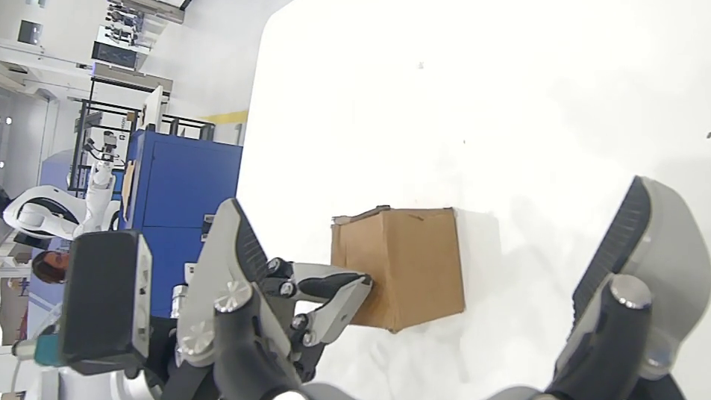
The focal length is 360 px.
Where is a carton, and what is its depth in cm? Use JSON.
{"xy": [403, 268], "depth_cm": 26.5}
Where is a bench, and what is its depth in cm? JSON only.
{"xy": [559, 25], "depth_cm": 26.2}
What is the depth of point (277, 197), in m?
0.59
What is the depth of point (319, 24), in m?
0.56
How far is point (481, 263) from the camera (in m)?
0.28
